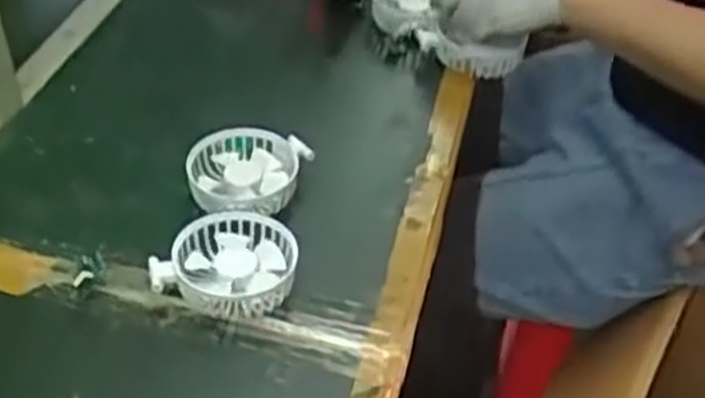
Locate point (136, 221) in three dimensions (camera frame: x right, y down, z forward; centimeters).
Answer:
(-17.0, 1.8, 66.7)

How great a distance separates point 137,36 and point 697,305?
2.123 ft

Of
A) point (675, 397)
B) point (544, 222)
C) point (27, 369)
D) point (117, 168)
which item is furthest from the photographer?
point (675, 397)

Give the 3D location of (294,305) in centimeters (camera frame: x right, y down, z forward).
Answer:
(-4.1, 7.5, 60.4)

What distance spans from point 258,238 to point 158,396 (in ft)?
0.48

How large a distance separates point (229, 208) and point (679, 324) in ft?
1.75

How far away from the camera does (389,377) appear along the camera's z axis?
1.889 ft

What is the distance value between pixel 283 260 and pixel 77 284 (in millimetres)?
146

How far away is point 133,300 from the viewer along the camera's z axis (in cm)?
60.9

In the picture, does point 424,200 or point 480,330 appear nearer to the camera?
point 424,200

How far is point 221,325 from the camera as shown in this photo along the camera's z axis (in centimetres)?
59.2

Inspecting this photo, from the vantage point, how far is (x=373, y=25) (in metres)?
0.84

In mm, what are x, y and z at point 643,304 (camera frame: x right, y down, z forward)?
(304, 111, 932)

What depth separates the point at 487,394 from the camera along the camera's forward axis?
1150 millimetres

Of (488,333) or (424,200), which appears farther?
(488,333)

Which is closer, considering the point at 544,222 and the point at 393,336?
the point at 393,336

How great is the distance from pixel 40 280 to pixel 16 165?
0.15m

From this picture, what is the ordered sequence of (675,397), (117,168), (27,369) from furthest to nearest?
1. (675,397)
2. (117,168)
3. (27,369)

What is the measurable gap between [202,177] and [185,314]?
0.450ft

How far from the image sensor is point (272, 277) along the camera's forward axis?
0.61 m

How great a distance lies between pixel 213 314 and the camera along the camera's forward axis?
595 millimetres

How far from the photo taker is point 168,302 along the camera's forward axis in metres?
0.60

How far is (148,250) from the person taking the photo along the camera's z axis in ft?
2.01
